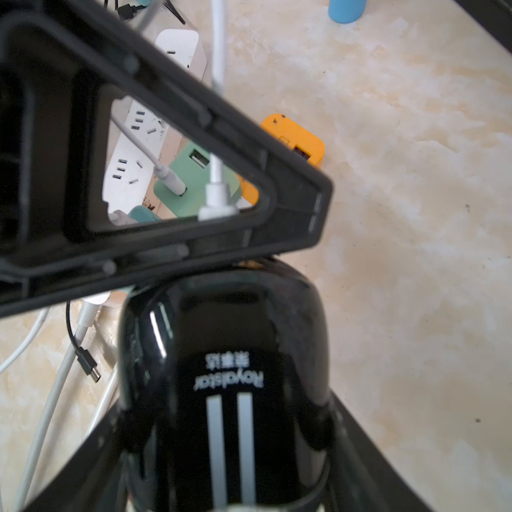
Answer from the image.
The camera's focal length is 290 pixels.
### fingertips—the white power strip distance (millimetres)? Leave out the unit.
182

